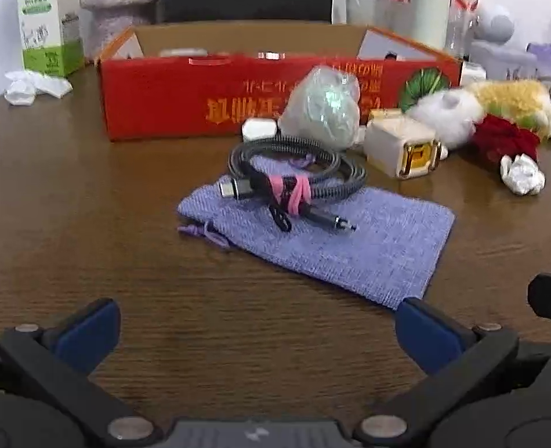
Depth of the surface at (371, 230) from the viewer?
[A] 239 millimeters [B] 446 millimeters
[A]

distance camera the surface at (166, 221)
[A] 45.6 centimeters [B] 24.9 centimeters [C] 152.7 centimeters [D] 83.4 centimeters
[B]

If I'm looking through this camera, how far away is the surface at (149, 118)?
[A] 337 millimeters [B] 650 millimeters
[A]

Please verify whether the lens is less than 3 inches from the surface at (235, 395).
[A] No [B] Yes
[A]

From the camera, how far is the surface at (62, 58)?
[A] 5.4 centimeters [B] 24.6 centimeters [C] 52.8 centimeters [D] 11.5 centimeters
[C]

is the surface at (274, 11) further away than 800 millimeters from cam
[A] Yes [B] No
[B]

